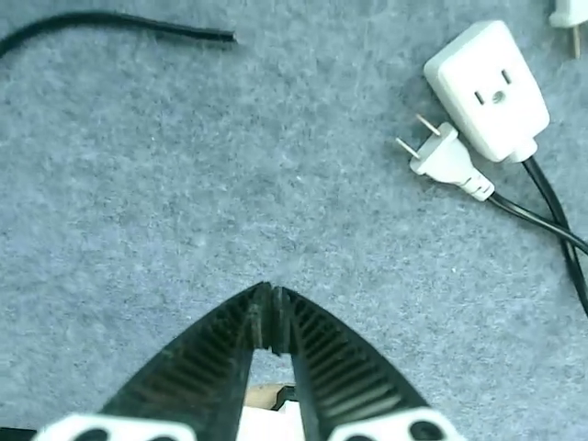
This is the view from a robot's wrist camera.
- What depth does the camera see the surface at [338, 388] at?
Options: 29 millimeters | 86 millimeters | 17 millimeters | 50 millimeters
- 86 millimeters
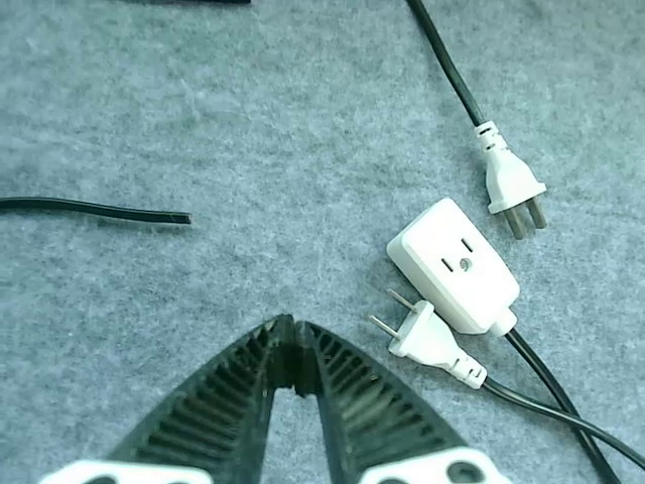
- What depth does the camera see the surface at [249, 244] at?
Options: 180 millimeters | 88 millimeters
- 180 millimeters
